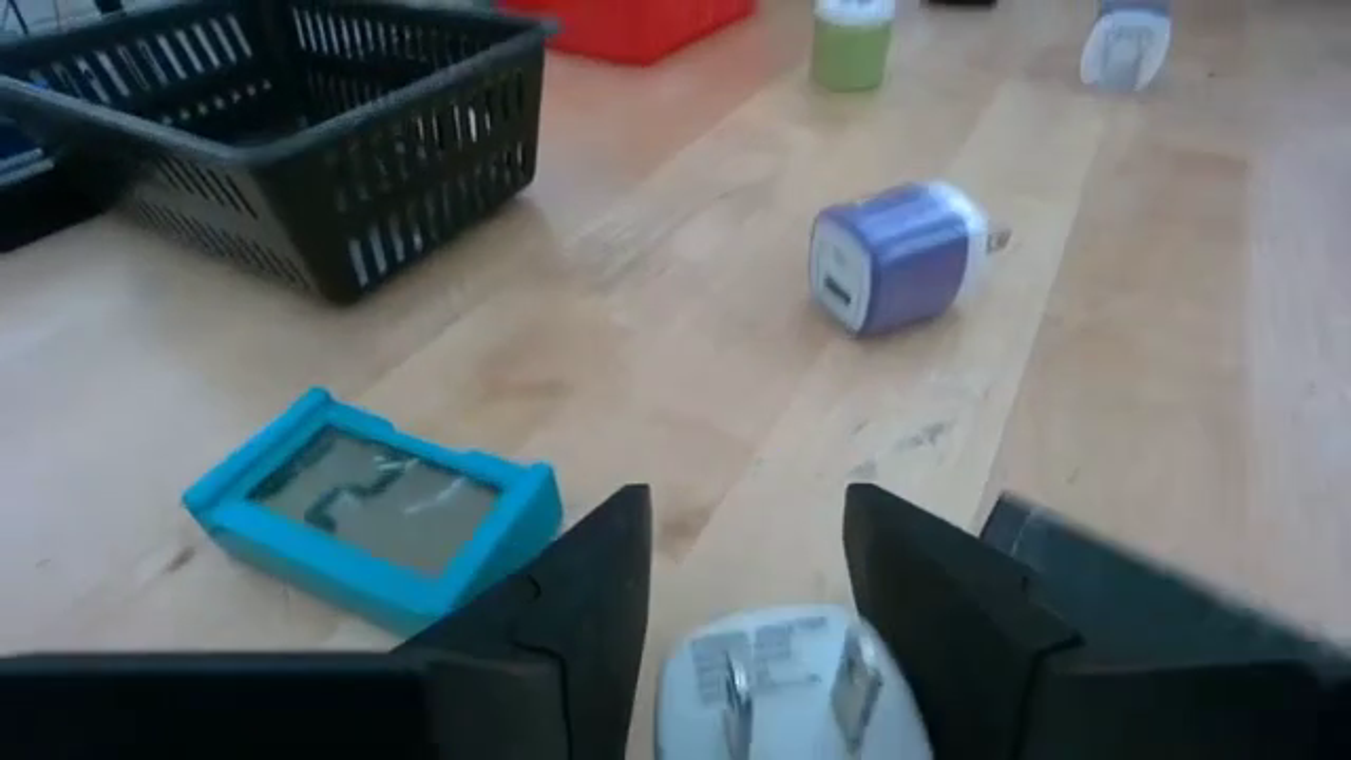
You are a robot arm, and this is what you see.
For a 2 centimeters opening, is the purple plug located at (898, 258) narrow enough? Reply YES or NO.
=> NO
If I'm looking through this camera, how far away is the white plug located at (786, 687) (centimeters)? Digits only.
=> 7.6
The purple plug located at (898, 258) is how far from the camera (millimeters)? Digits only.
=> 163
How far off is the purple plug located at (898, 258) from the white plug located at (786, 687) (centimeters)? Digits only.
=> 11.6
